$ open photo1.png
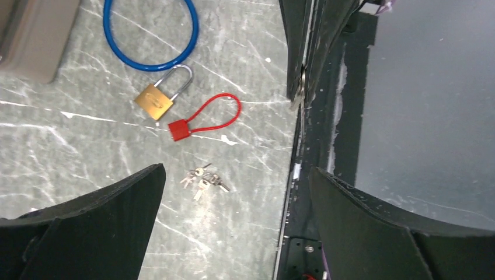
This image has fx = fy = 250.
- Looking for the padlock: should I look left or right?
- Left
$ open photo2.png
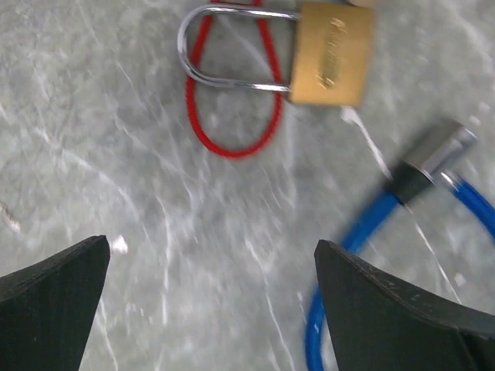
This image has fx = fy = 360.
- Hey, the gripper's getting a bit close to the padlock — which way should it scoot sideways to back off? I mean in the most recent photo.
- Left
